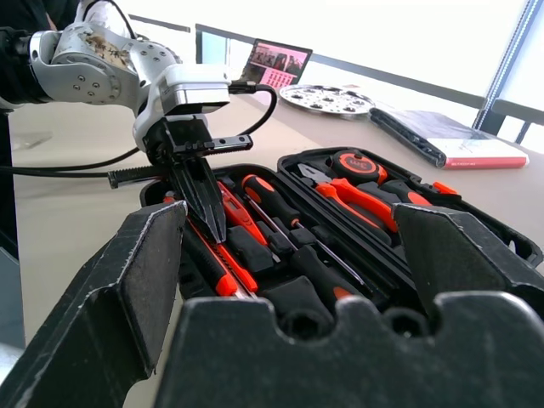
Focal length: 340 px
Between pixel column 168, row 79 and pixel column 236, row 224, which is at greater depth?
Pixel column 236, row 224.
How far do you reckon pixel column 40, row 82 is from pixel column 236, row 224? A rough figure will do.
20 cm.
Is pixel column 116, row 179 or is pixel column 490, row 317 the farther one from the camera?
Pixel column 116, row 179.
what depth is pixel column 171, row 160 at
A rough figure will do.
27 cm.
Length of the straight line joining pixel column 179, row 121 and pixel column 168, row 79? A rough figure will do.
5 cm.
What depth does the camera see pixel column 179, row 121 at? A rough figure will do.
27 cm.
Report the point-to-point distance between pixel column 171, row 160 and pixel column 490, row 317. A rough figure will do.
25 cm.
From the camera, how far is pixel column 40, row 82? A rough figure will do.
28 cm.
